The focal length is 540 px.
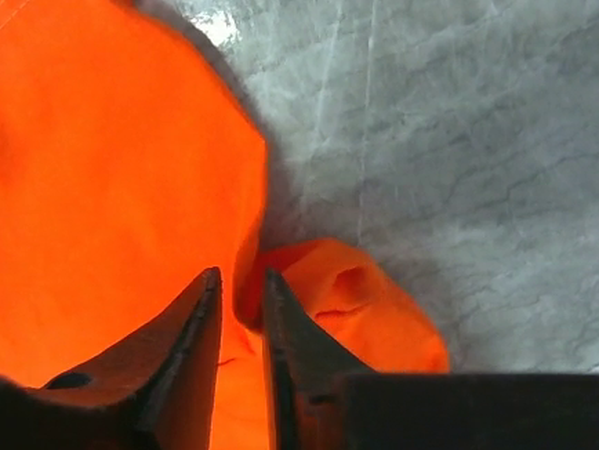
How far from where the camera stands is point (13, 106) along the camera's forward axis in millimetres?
157

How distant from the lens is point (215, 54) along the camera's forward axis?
0.157 metres

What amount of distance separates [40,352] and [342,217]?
4.88 inches

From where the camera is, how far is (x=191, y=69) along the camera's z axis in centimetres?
15.0

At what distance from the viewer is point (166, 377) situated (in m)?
0.077

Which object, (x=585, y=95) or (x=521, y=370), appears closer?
(x=585, y=95)

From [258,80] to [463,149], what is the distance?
0.206ft

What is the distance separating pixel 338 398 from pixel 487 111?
138 millimetres

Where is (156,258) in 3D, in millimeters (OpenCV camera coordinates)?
(-48, 11, 180)

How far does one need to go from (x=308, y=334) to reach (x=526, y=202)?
0.314ft

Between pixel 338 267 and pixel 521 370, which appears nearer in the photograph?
pixel 338 267

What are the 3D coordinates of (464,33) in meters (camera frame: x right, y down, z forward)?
(0.044, -0.051, 0.148)

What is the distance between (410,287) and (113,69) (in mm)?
113

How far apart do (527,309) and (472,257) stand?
26 mm

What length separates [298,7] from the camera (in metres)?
0.150

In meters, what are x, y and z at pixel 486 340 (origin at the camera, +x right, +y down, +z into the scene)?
(0.061, 0.038, 0.183)

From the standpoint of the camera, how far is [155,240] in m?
0.177

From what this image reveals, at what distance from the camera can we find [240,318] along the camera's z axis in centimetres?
16.2

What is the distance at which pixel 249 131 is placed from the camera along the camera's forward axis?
15.9 centimetres

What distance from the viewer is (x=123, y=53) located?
0.146 m
